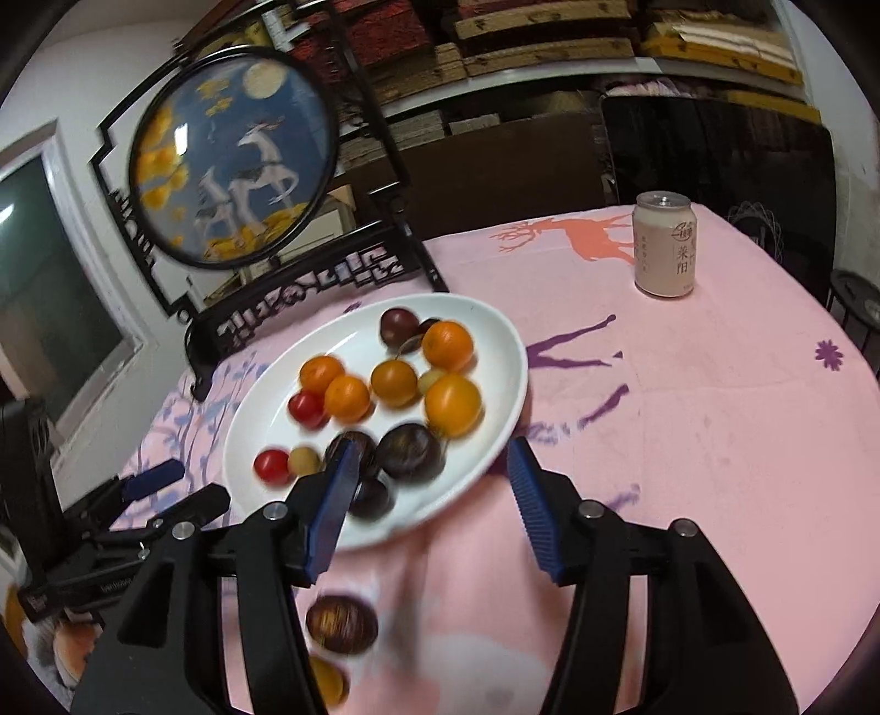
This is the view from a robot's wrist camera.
Going by the picture, should the white plate near <261, 423> be shifted left or right to make it less off-centre?
(a) left (b) right
(b) right
With x growing to the right, is centre_x minus the white plate near <261, 423>'s x greater than zero?
(a) no (b) yes
(b) yes
